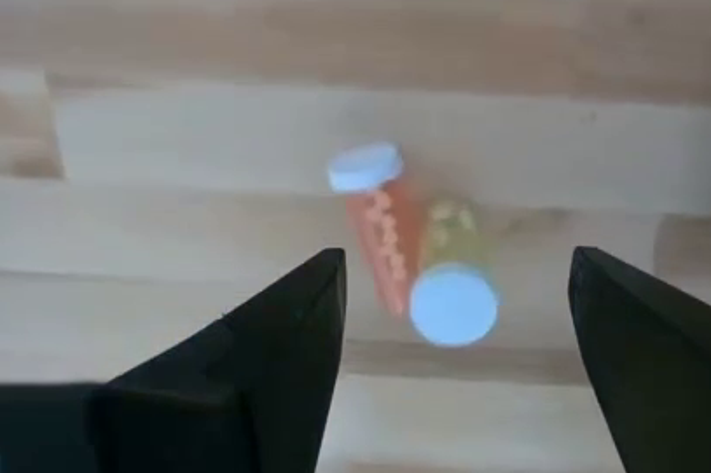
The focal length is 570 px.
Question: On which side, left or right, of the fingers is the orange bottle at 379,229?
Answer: My answer: left.

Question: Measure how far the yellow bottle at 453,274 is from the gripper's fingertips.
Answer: 5.8 centimeters.

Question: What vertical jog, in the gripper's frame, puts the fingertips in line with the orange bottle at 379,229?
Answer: Move 4.5 centimeters down.

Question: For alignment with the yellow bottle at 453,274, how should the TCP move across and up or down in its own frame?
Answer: You'd move 0.3 centimeters right and 3.0 centimeters down.

